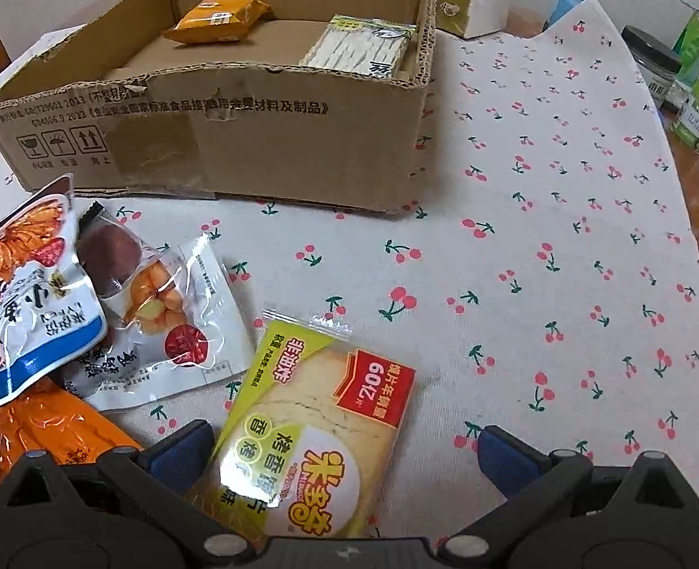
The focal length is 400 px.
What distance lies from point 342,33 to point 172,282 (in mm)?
224

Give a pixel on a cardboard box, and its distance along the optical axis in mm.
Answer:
(230, 136), 169 mm

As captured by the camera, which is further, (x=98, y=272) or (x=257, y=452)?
(x=98, y=272)

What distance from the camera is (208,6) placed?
0.928ft

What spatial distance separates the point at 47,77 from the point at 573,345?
0.361 meters

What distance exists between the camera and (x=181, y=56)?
0.921 feet

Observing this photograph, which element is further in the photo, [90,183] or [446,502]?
[90,183]

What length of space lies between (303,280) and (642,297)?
188 millimetres

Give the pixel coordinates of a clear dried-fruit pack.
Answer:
(170, 307)

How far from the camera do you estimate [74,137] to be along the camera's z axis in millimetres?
170

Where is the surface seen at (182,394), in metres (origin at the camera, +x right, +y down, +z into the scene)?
(-0.068, 0.044, 0.152)

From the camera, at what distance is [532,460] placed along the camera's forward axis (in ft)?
0.308

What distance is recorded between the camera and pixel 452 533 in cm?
12.7

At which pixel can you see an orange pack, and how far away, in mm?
(38, 433), 115 mm

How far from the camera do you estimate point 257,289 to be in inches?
7.09

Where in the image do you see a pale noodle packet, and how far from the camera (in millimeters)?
(362, 48), 249 millimeters

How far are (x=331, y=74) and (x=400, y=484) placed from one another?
155 millimetres

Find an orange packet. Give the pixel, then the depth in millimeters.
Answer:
(219, 21), 272 millimeters

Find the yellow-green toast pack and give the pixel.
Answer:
[312, 433]

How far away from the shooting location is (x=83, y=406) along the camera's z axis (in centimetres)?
12.8

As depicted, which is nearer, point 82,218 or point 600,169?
point 82,218

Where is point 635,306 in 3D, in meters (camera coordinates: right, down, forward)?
(0.159, 0.008, 0.187)

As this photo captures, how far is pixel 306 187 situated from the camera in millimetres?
193
